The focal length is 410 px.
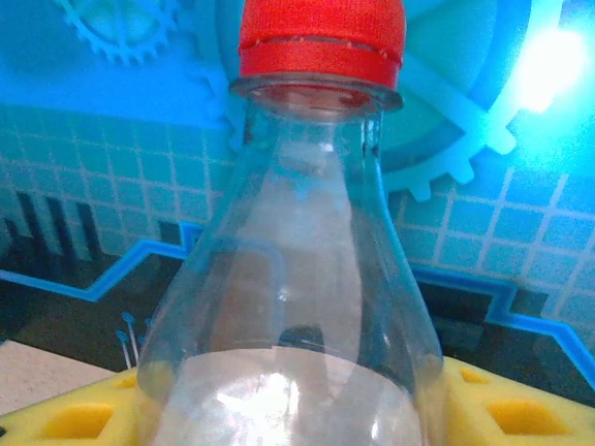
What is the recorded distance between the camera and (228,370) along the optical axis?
0.225ft

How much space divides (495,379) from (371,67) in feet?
0.213

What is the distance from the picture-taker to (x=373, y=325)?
2.84 inches

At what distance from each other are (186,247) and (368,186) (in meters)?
0.393

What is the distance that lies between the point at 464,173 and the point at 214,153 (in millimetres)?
221

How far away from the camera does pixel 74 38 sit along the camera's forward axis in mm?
363

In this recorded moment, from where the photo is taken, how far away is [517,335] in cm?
38.5

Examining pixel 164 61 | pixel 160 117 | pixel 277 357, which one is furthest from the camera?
pixel 160 117

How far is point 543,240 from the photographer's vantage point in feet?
1.098

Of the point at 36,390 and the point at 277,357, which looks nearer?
the point at 277,357

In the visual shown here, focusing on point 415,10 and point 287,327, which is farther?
point 415,10

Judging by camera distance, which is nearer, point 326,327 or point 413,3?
point 326,327

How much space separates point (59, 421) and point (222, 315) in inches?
1.32

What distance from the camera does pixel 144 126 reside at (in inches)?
15.28

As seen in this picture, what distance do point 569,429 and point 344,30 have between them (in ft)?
0.249

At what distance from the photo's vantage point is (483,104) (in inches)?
11.82

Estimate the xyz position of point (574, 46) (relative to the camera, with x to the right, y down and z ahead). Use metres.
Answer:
(0.182, -0.116, 0.269)

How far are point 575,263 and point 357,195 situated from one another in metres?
0.342

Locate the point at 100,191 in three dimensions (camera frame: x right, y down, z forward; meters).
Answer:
(-0.218, -0.035, 0.442)

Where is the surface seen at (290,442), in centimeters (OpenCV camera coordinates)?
(-0.1, 3.6, 6.5)

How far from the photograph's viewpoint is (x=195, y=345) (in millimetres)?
72

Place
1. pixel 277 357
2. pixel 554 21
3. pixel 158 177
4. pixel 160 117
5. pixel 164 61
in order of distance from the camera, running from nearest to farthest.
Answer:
pixel 277 357 → pixel 554 21 → pixel 164 61 → pixel 160 117 → pixel 158 177

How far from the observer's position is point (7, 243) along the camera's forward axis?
0.532 m
